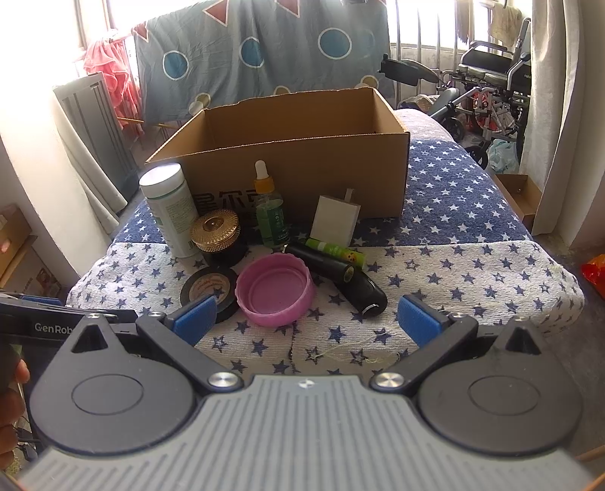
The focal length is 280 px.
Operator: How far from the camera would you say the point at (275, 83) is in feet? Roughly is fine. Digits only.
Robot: 5
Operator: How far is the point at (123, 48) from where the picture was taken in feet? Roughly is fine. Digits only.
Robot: 5
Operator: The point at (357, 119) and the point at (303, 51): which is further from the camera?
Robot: point at (303, 51)
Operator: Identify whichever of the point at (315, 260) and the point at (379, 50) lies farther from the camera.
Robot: point at (379, 50)
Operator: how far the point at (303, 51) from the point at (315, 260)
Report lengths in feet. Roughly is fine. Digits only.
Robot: 5
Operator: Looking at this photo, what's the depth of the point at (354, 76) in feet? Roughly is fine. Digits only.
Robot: 5
